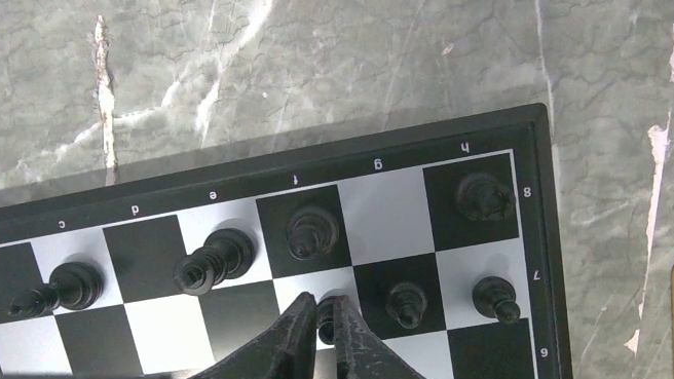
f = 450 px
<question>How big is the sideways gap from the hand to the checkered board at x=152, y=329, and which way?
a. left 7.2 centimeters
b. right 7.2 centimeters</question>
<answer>a. left 7.2 centimeters</answer>
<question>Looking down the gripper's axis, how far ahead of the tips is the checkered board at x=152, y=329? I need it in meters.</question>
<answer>0.008 meters.</answer>
